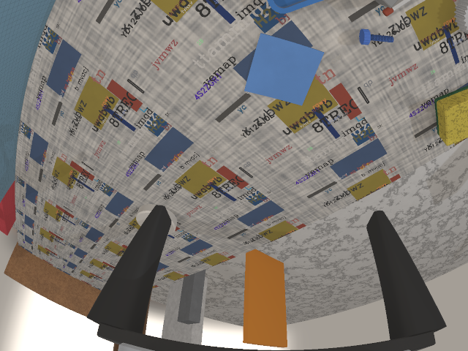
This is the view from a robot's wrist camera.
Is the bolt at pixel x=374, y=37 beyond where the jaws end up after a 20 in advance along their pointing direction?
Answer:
No
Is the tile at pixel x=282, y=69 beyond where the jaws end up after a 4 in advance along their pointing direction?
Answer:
Yes
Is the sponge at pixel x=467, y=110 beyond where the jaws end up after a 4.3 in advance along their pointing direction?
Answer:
Yes
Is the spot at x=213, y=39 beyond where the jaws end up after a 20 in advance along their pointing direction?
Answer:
No
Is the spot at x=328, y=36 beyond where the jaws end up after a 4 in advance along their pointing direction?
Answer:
Yes
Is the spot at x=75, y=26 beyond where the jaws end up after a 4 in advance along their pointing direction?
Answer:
Yes
